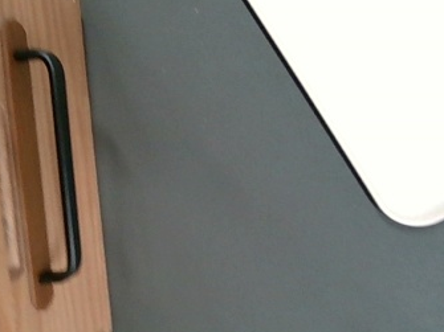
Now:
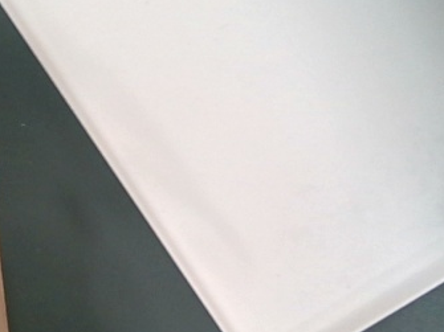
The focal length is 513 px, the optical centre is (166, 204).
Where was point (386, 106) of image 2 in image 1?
out of view
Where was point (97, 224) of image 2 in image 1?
[258, 97]
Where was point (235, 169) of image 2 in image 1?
[387, 46]
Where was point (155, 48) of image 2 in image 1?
out of view
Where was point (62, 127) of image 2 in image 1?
[231, 11]
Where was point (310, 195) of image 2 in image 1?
out of view
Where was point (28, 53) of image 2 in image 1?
out of view
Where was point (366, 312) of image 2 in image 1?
out of view
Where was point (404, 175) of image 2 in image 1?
out of view
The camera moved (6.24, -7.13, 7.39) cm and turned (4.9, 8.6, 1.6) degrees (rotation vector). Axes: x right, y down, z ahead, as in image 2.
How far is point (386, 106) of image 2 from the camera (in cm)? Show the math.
Match in image 1: out of view, so can't triangulate
Depth by eye ≈ 35.5 cm
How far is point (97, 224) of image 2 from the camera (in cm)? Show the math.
Match in image 1: (258, 97)
Lens distortion: small
Without the rotation = (258, 97) rotated by (-4.9, -8.6, -1.6) degrees = (177, 142)
Disparity in y = 142 - 224 = -82 px
Pixels from centre = 142 - 204 = -62 px
Depth = (focal length × move down - pixels from centre × move ahead) / disparity = (513 × (-7.13) - (-62) × 7.39) / (-82) = (-3657.69 - (-458.18)) / (-82) = -3199.51 / (-82) = 39.0 cm
